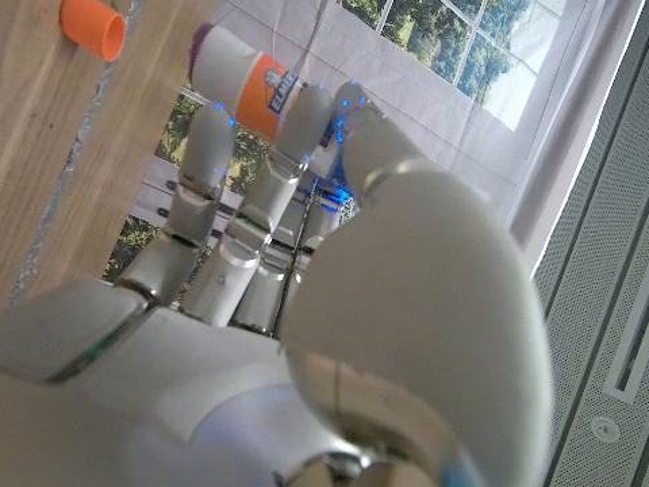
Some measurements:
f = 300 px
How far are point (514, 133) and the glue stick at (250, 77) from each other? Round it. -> I'd say 0.78 m.
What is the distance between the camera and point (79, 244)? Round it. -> It's about 0.32 m away.
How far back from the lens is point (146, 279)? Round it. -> I'd estimate 0.09 m.
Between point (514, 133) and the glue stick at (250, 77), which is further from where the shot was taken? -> Farther: point (514, 133)
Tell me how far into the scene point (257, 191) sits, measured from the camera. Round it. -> I'd say 0.11 m.
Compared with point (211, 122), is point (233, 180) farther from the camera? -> yes
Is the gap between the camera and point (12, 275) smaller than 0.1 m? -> no
